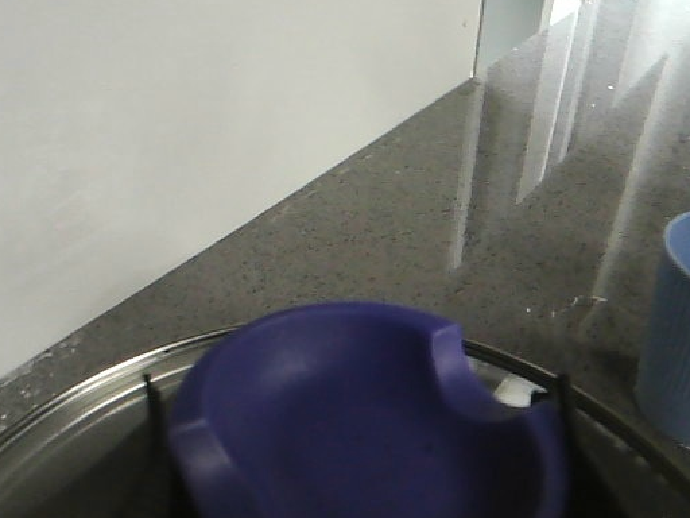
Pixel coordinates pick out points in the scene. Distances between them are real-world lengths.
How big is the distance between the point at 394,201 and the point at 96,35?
0.259 metres

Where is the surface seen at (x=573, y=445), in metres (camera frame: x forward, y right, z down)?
(0.091, 0.031, 0.026)

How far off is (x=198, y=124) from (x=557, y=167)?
1.053 feet

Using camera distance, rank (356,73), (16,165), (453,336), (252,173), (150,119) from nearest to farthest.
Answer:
(453,336), (16,165), (150,119), (252,173), (356,73)

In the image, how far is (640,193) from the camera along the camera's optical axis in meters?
0.544

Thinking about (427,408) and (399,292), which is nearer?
(427,408)

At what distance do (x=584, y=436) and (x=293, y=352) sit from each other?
0.047m

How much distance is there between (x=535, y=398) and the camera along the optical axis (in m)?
0.205

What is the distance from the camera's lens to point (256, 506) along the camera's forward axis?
0.277 feet

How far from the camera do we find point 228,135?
1.461ft

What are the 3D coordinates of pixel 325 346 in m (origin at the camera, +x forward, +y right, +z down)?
(0.111, -0.003, 0.015)

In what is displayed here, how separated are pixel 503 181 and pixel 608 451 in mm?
486

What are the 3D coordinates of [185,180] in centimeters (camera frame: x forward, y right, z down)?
(43.1, -10.3, -5.1)

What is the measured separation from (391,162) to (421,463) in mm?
492

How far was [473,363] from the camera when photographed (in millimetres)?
224

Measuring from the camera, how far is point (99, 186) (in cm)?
37.8

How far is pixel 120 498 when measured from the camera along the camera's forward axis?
8.0 cm

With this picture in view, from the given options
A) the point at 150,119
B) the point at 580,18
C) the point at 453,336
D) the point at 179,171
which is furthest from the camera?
the point at 580,18

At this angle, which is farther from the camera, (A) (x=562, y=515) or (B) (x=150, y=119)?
(B) (x=150, y=119)

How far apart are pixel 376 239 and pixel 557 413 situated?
0.390 m

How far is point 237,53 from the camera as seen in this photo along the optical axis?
16.52 inches

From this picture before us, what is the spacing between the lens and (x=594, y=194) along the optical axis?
0.542 metres

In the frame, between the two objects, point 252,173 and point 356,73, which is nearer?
point 252,173
